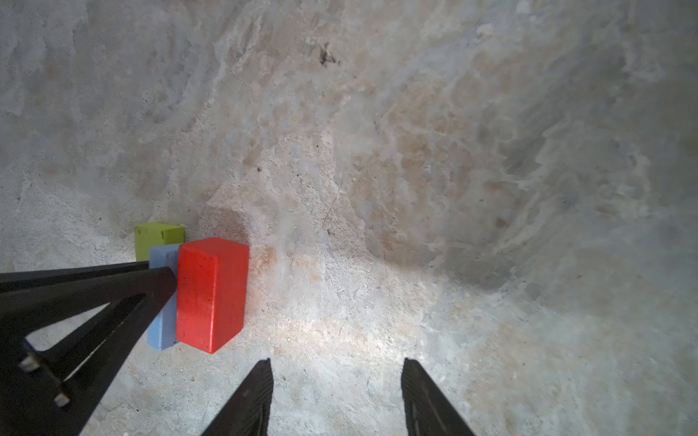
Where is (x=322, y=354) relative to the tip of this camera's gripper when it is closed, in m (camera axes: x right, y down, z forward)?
(-0.008, 0.022, 0.066)

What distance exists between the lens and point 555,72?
107 millimetres

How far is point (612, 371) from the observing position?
0.116 meters

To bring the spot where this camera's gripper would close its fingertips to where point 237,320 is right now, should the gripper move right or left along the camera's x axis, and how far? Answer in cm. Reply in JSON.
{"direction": "left", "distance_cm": 6.6}

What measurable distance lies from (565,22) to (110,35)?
0.271m

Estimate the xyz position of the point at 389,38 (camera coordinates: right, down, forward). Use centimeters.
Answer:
(2.7, -9.3, 12.4)

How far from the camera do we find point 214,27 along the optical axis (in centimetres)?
15.1

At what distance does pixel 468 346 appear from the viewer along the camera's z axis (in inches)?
5.26

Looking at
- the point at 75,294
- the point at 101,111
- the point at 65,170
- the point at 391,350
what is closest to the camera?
the point at 75,294

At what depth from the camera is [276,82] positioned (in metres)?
0.145

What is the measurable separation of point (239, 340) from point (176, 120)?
151mm

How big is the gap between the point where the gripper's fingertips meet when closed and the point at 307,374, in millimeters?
83

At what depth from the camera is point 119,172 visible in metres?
0.190

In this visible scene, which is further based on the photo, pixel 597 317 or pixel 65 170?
pixel 65 170

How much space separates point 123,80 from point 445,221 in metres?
0.237

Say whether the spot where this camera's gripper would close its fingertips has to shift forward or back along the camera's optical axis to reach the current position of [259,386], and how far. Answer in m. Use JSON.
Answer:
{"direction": "back", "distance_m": 0.018}

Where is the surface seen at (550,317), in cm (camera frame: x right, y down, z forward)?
(10.6, 3.8, 12.1)

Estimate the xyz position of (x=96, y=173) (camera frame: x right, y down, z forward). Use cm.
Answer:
(-19.4, -4.8, 19.8)

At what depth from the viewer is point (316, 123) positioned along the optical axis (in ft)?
0.463

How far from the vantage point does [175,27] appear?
159 mm

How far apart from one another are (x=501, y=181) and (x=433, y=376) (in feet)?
0.348

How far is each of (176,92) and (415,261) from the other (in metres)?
0.187

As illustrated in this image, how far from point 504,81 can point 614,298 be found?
0.347 feet

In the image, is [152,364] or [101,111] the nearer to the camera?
[101,111]

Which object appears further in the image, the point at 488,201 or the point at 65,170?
the point at 65,170

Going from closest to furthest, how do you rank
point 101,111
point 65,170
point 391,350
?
point 391,350
point 101,111
point 65,170

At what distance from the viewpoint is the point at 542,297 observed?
0.395 feet
